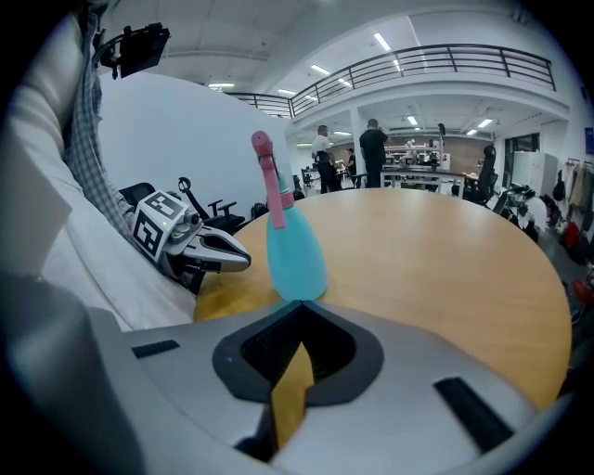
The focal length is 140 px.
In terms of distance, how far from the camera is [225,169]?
203.2cm

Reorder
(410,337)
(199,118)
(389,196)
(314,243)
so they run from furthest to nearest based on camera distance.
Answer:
1. (199,118)
2. (389,196)
3. (314,243)
4. (410,337)

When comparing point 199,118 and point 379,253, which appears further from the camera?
point 199,118

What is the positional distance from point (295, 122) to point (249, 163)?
118.06 inches

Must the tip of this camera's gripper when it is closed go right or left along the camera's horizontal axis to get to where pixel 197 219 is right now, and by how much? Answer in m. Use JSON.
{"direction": "left", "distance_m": 0.174}

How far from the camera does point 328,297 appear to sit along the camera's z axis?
17.5 cm

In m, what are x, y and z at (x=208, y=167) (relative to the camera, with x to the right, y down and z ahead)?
(-1.429, -1.017, 1.822)

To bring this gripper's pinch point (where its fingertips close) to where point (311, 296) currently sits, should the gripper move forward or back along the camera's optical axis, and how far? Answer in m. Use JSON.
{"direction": "forward", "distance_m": 0.056}

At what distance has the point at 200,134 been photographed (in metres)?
1.614

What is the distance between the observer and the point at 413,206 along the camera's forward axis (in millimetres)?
417

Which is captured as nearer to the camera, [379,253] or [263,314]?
[263,314]

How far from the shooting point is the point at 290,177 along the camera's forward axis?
3.129 metres

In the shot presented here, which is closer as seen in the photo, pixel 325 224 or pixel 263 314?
pixel 263 314

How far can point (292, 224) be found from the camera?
13.8 cm

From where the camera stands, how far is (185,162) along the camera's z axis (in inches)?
60.99

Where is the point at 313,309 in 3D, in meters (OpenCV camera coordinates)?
(0.008, 0.049, 0.084)

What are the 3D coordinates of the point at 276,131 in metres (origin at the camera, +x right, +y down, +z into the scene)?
(-0.542, -2.225, 2.645)

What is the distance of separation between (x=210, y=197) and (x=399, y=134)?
5.442 metres

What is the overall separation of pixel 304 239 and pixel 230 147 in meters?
2.659

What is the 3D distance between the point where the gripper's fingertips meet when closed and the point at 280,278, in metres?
0.049

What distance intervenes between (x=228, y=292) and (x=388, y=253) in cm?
28.5

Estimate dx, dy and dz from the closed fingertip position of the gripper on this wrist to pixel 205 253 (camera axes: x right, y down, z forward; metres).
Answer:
(-0.135, -0.023, 0.078)

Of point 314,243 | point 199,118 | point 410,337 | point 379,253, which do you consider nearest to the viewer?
point 410,337

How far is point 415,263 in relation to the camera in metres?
0.190

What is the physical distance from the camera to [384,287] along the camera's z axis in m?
0.169

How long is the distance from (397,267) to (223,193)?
8.108ft

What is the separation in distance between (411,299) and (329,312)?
138 millimetres
